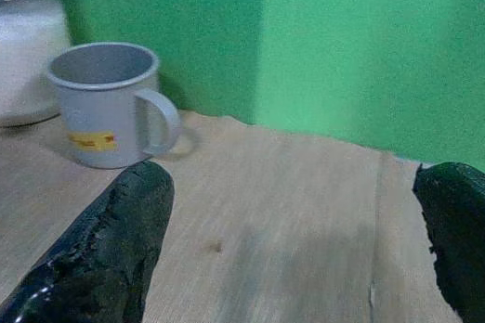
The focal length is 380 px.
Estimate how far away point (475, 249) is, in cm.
7.5
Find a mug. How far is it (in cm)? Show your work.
Location: (111, 104)
Opposite edges: (62, 119), (159, 88)
Apparent size = √((159 - 62)² + (119 - 88)²) = 102 px
Real size ≈ 7.4 cm
Depth = focal length · real size / apparent size = 380 · 7.4 / 102 = 27.6 cm
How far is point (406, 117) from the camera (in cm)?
31.7
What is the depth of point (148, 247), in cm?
8.1
